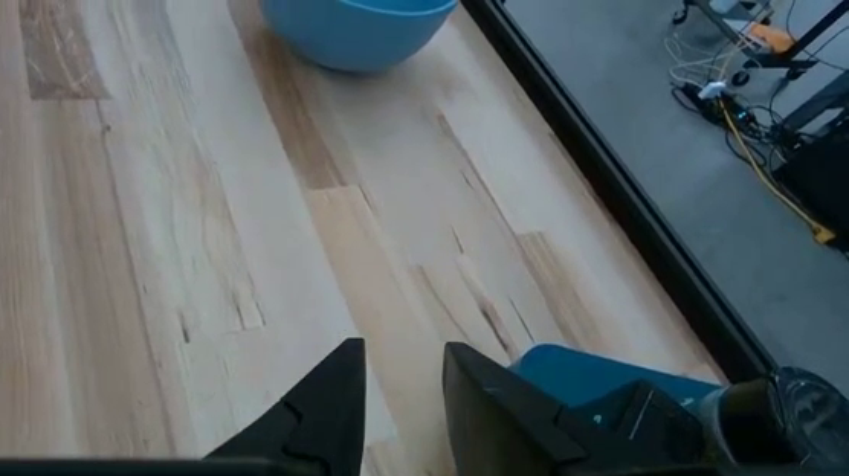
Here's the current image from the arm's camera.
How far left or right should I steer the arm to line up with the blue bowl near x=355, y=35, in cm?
left: 1.5 cm
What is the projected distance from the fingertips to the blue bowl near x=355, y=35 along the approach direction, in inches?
9.6 in
